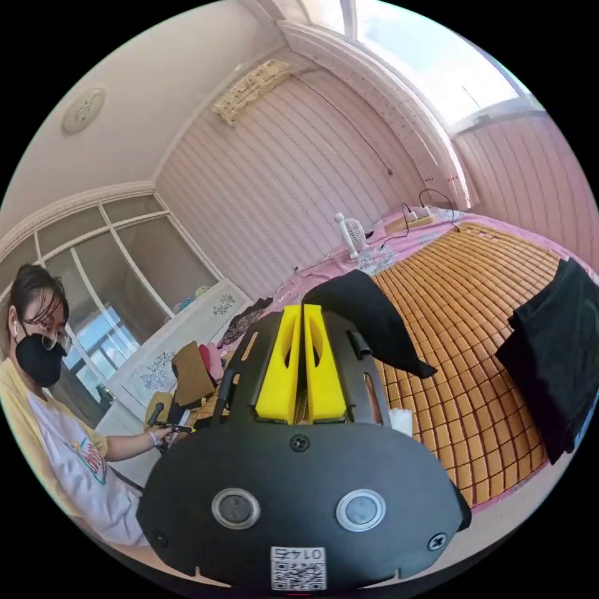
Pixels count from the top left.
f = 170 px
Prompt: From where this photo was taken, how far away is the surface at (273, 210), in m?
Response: 1.68 metres

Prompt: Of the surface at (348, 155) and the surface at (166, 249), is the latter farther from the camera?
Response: Yes

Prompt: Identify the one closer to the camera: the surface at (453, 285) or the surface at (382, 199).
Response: The surface at (453, 285)

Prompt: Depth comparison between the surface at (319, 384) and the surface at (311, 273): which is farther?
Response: The surface at (311, 273)

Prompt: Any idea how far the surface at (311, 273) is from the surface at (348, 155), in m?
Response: 1.23 metres

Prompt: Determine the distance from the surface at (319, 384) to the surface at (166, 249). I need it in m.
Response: 2.54 metres

